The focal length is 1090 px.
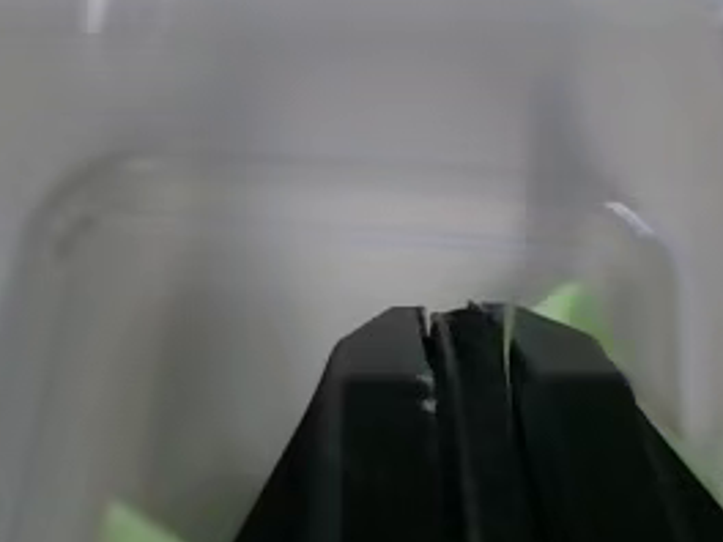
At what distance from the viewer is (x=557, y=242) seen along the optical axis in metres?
0.194

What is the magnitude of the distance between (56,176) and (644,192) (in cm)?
11.3

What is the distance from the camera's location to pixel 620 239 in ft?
0.631

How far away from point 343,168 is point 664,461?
0.464 ft

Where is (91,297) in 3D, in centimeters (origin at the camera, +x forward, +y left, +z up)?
(20.1, 5.0, -0.5)

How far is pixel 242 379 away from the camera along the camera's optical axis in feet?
0.629

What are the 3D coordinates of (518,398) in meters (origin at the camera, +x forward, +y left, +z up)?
(0.076, -0.011, -0.009)

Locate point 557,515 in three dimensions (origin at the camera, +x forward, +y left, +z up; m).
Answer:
(0.065, -0.012, -0.015)

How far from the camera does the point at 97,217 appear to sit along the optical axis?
20.8 centimetres

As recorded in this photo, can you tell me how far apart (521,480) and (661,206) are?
0.443 ft

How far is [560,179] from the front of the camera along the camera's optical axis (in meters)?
0.200

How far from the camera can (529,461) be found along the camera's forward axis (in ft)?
0.232

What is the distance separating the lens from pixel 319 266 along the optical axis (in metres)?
0.199

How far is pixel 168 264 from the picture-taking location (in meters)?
0.203

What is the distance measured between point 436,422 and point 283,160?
0.460 ft

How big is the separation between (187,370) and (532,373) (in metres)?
0.126

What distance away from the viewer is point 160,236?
0.673 ft

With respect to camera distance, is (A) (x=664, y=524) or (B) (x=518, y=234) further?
(B) (x=518, y=234)

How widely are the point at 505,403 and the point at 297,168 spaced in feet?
0.445
